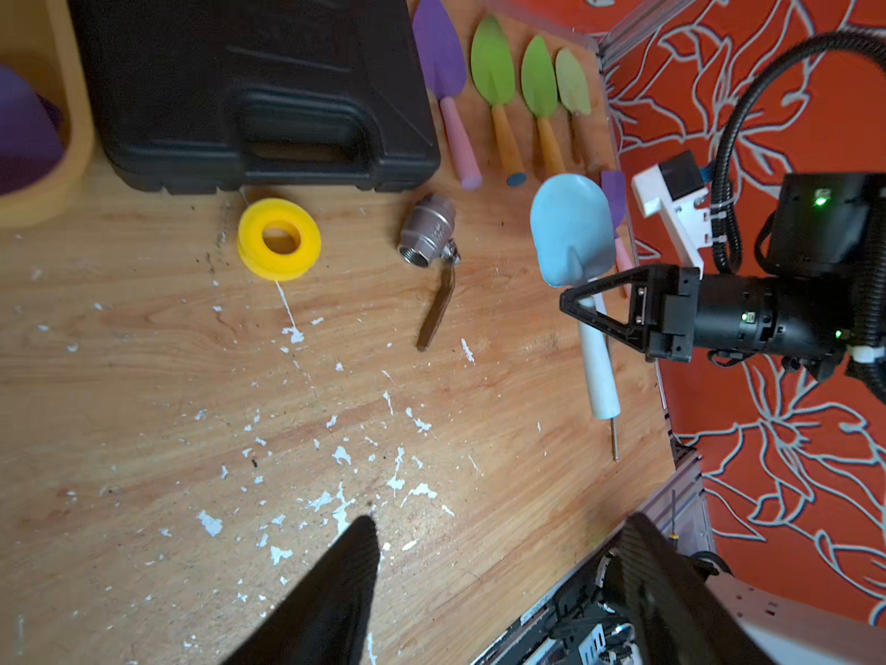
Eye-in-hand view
how far away is the yellow tape roll from the camera in this shot
=> 12.4 inches.
Based on this wrist cam shot, is the yellow tape roll left of where the TCP is now? (Y/N)
=> Y.
My hand camera: how far up or down to the yellow tape roll from my aim?
=> Up: 0.2 inches.
